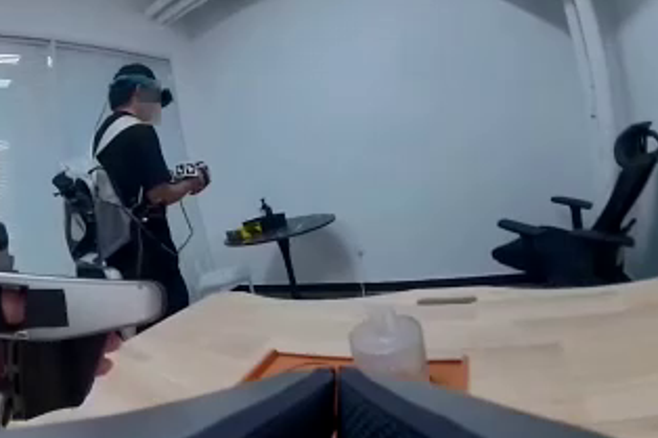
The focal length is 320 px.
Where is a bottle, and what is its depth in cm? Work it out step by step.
Pixel: (386, 342)
Opposite edges: (351, 343), (424, 343)
Span in pixels = 424 - 351 = 73 px
True span ≈ 6.3 cm
Depth = focal length * true span / span in pixels = 320 * 6.3 / 73 = 27.6 cm
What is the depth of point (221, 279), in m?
2.15
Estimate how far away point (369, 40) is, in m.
2.00
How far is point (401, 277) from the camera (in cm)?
223.1
